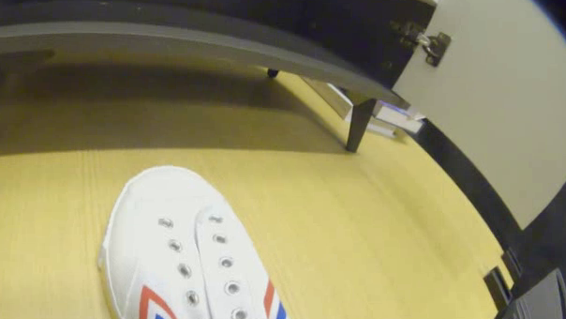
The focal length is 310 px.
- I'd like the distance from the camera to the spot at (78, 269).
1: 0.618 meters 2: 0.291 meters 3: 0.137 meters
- 3: 0.137 meters
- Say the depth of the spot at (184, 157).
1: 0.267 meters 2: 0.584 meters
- 1: 0.267 meters
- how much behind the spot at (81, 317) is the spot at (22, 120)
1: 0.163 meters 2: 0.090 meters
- 2: 0.090 meters
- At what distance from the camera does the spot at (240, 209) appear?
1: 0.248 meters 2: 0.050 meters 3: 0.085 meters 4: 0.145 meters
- 1: 0.248 meters
